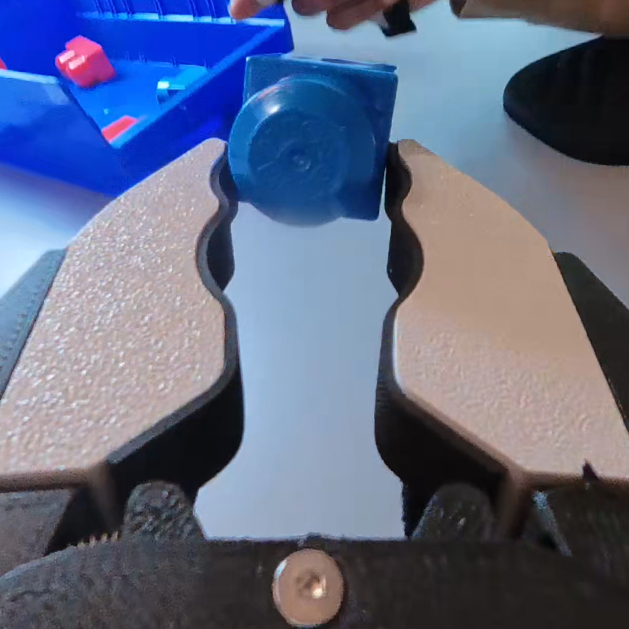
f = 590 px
How far off is the surface at (428, 413) from whoever took this picture (cm)?
Answer: It's 7.3cm away.
From this vantage point, how far off is the surface at (509, 86) (cm)?
Answer: About 38.5cm from the camera.
Check whether the distance from the camera to the surface at (489, 382) is below 10cm.
Answer: yes
